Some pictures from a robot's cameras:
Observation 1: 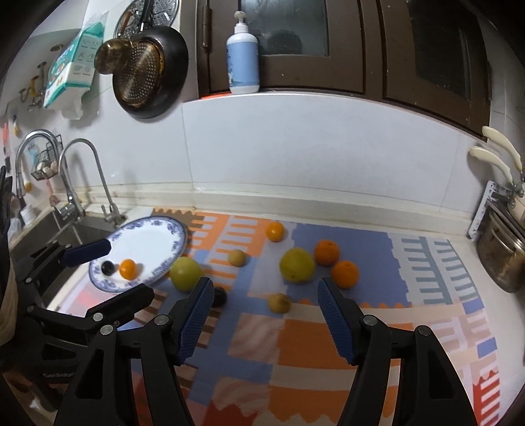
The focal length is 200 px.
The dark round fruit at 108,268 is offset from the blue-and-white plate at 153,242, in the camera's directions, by 2.3 in left, 1.7 in down and 3.3 in back.
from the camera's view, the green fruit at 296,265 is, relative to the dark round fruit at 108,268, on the right.
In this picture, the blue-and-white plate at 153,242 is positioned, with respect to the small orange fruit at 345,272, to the left.
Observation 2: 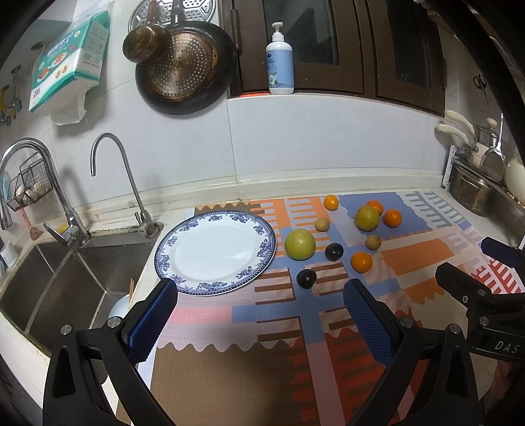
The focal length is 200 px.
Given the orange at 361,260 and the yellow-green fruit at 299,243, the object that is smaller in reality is the orange.
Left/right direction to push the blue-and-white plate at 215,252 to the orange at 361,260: right.
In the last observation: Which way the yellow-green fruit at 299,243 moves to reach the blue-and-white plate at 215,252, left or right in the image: left.
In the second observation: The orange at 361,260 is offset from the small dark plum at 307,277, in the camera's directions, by 3.4 in right, 0.7 in up and 0.2 in forward.
